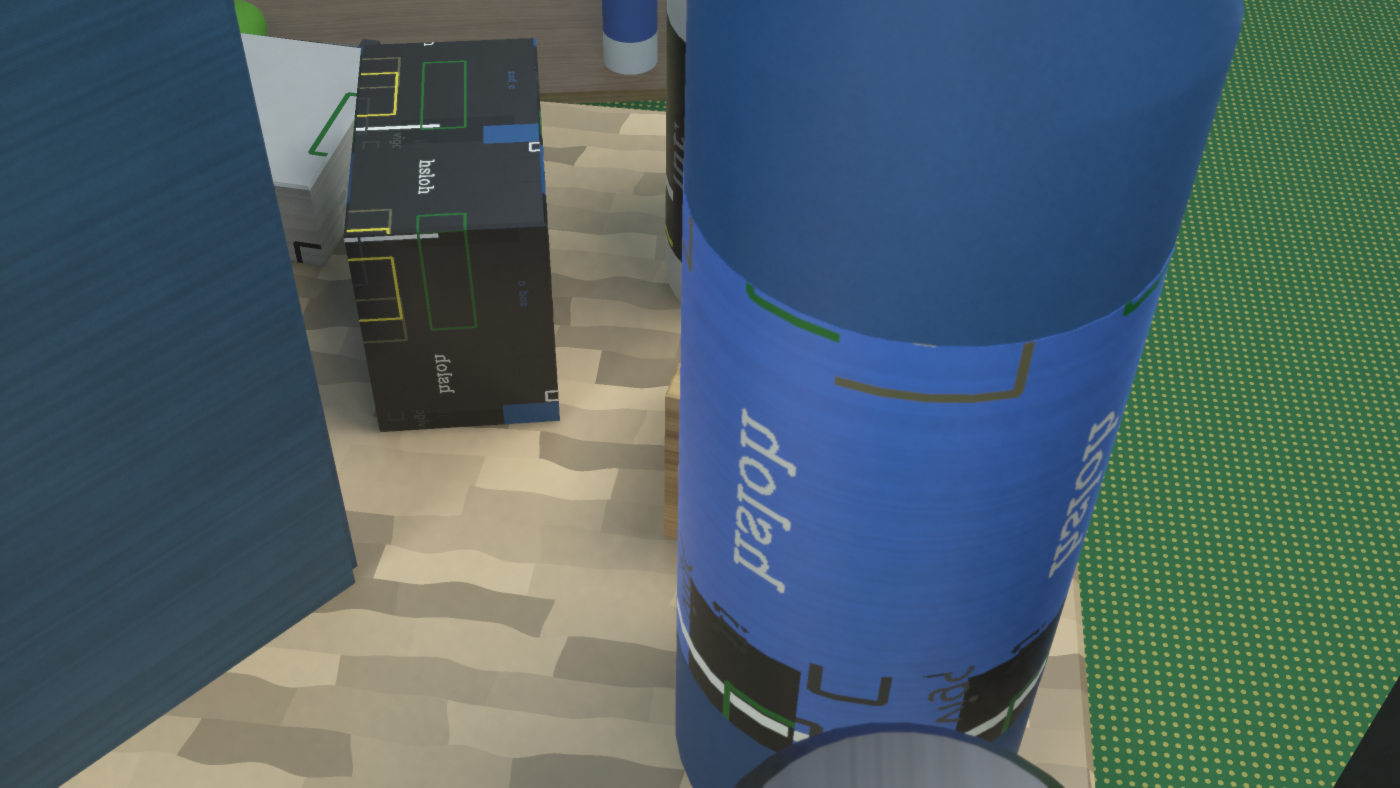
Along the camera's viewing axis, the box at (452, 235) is 0.356m out.
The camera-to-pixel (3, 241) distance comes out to 0.247m.
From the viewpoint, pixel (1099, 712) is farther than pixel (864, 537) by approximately 0.867m.
